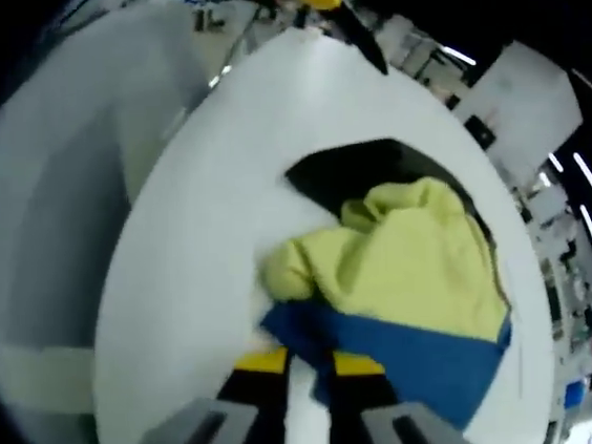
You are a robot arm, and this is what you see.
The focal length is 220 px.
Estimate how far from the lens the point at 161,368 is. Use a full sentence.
From the viewpoint of this photo, the point at 161,368 is 8.5 centimetres away.
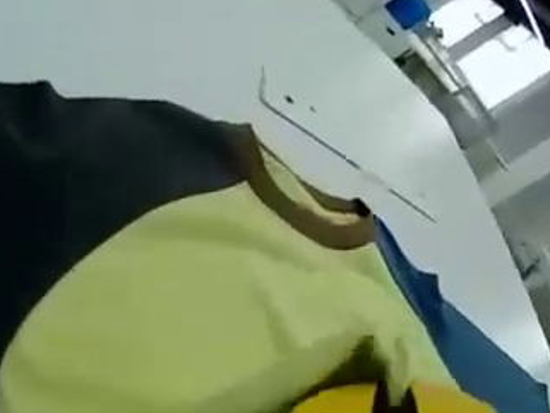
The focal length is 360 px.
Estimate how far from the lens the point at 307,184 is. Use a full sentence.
From the viewpoint of this photo, the point at 307,184 is 27.4 centimetres away.
